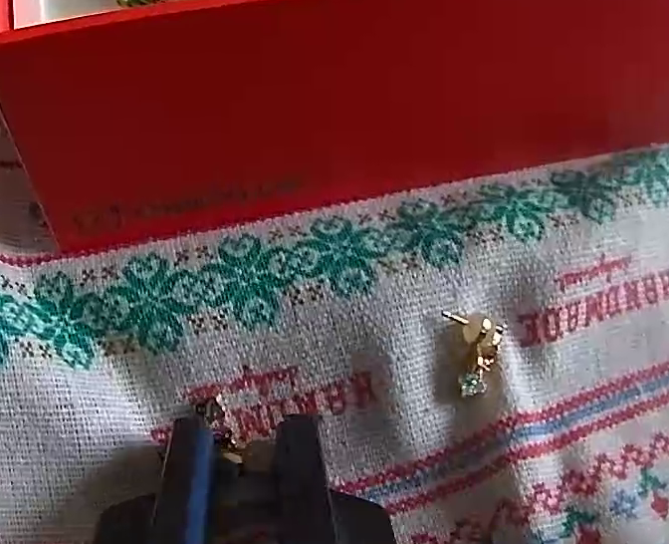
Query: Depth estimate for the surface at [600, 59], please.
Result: It's 4.6 in away.
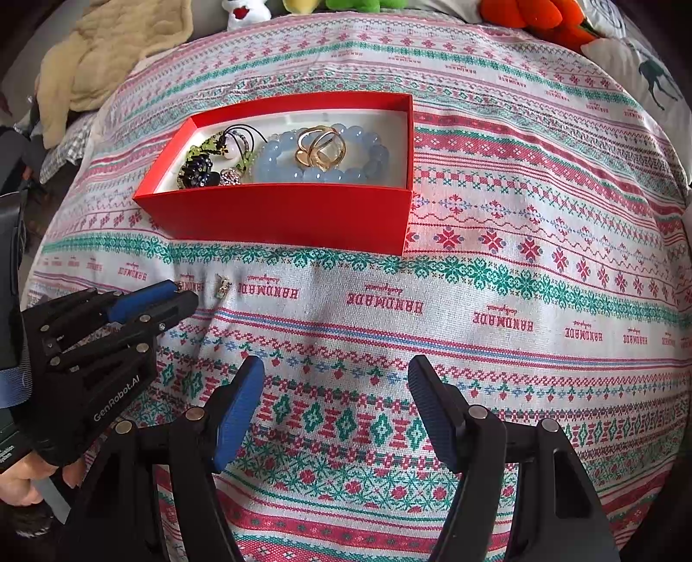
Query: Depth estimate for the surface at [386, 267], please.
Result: It's 5.8 in away.
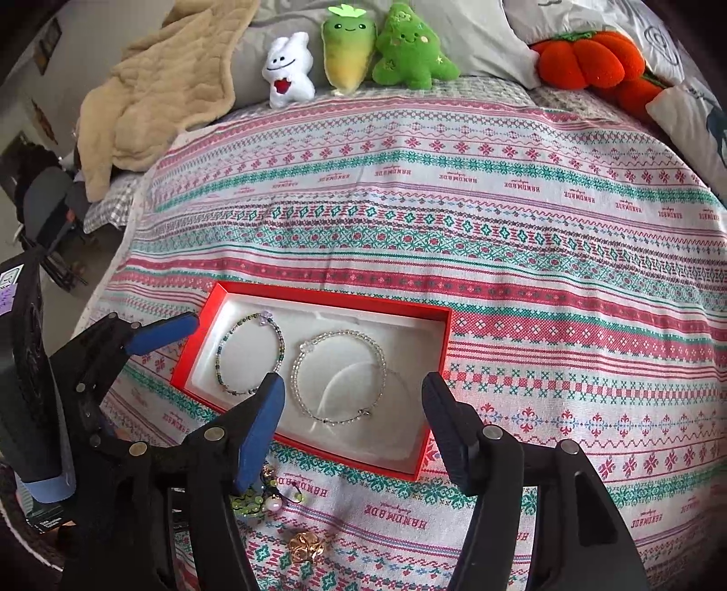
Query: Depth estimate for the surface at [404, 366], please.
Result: It's 6.2 in away.
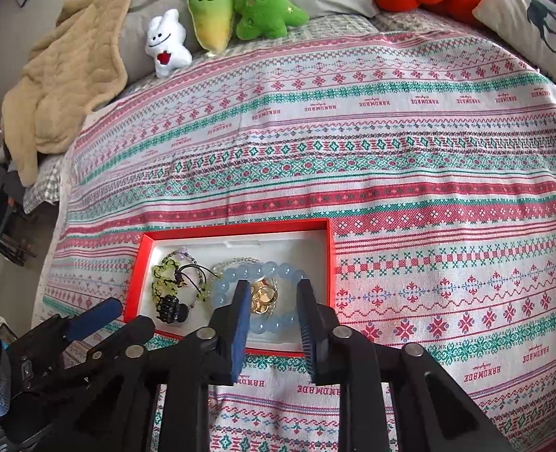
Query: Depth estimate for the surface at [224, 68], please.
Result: It's 13.4 in away.
